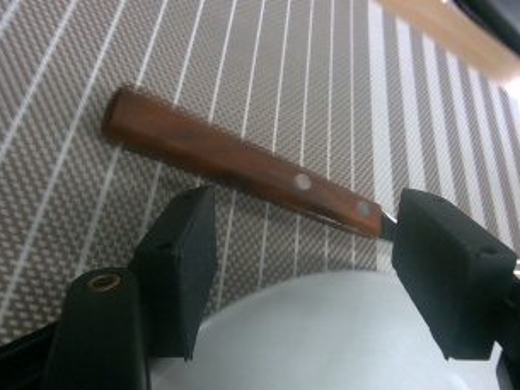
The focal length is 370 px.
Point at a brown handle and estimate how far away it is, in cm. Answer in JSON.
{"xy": [161, 131], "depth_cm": 11.3}
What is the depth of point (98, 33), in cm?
12.1
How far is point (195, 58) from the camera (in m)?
0.137
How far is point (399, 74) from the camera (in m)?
0.204
